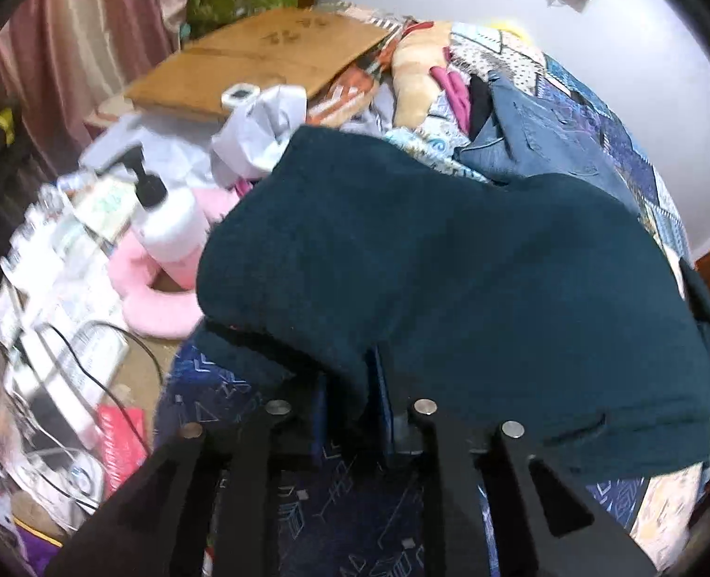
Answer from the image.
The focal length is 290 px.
<question>What's the camera depth reading for the point at column 178, row 238?</question>
<answer>Approximately 8.4 inches.</answer>
<question>Distance of the point at column 173, row 282 from the lens?</question>
<answer>Approximately 11.1 inches.</answer>
<question>What is the distance between the camera and the point at column 503, row 256?</question>
<answer>Approximately 5.7 inches.</answer>
<question>Is the point at column 387, row 60 farther from the camera than the point at column 147, row 324? True or false?</question>
<answer>True.</answer>
<question>Would the point at column 490, row 195 be farther from the viewpoint than the point at column 152, row 345? True or false?</question>
<answer>False.</answer>
<question>how far is it the point at column 173, row 282 to the point at column 147, row 324</question>
<answer>Approximately 2.4 inches.</answer>
<question>Please compute the straight-line distance between the point at column 152, row 345 and the point at column 503, row 256.</question>
<answer>Approximately 13.5 inches.</answer>
